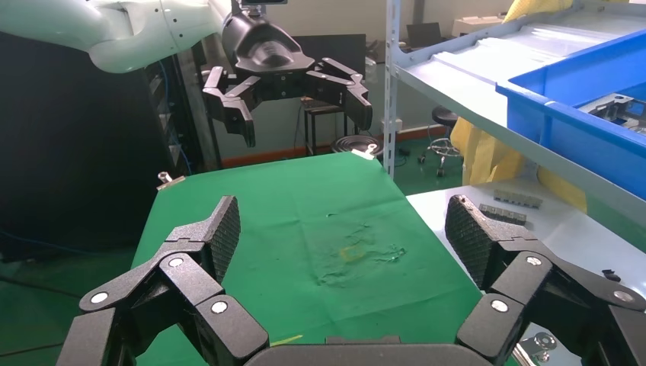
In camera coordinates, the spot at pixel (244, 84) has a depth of 300 mm.
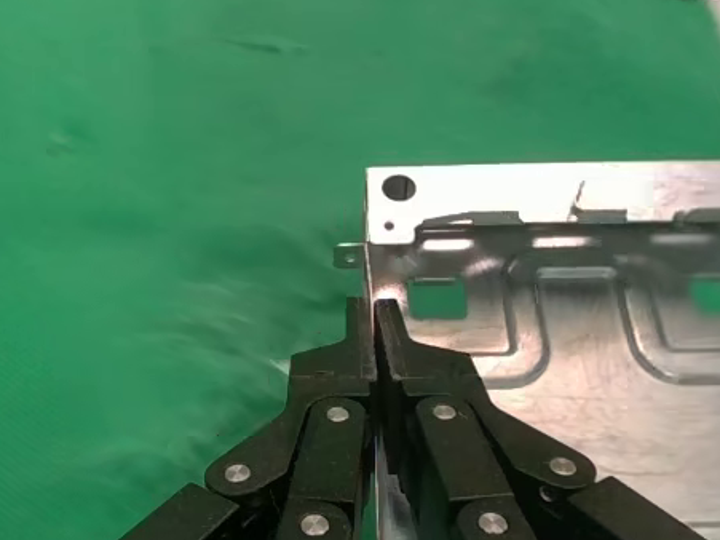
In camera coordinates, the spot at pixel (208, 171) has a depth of 210 mm.
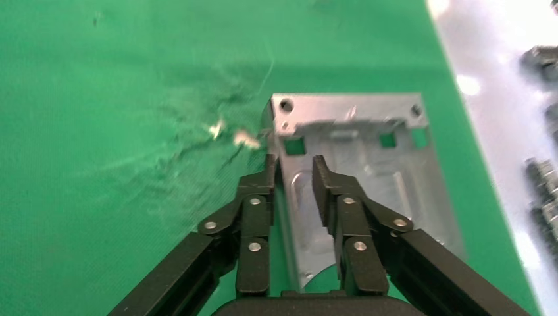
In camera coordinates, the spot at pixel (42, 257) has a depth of 130 mm.
